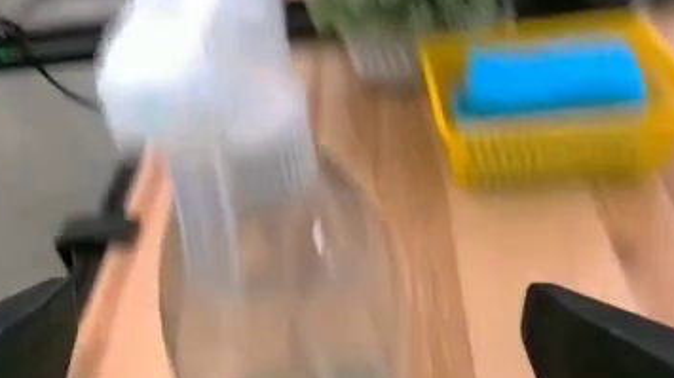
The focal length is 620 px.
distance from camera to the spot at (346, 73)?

55 cm

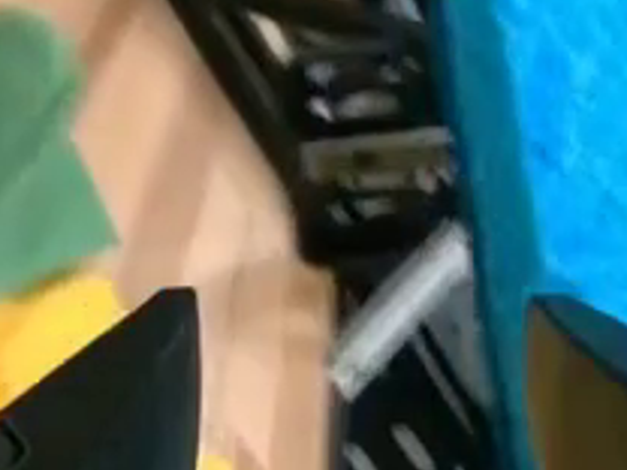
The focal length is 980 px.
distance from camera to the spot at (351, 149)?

25 cm

